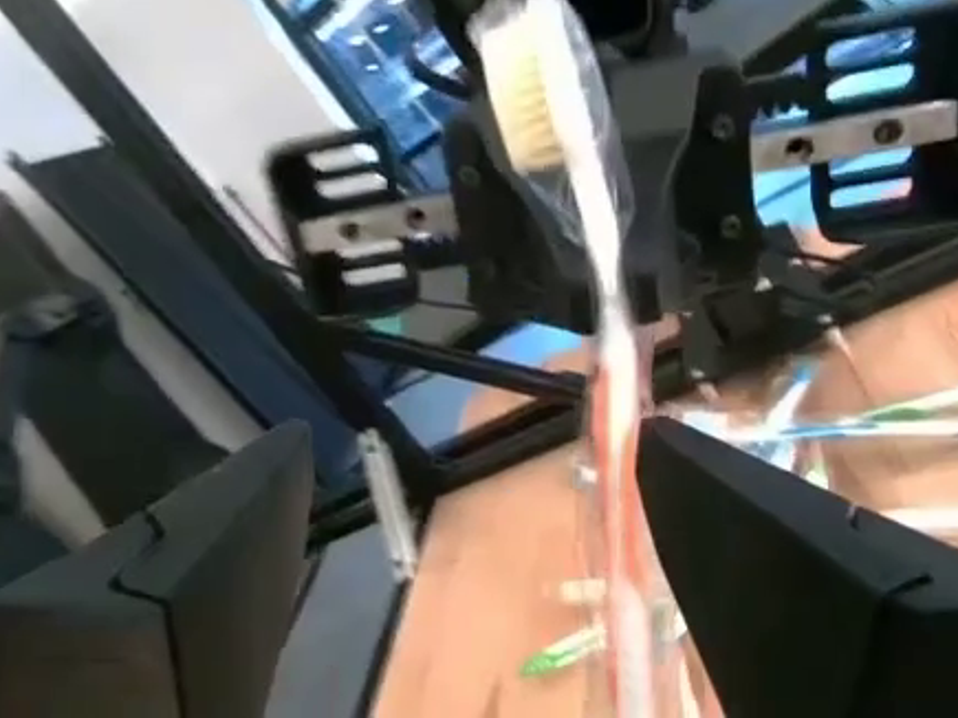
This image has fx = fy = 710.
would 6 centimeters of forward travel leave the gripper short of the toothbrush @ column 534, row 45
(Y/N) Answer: N
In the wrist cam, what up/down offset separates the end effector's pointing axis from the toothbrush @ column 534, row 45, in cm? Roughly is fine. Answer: It's 6 centimeters up.
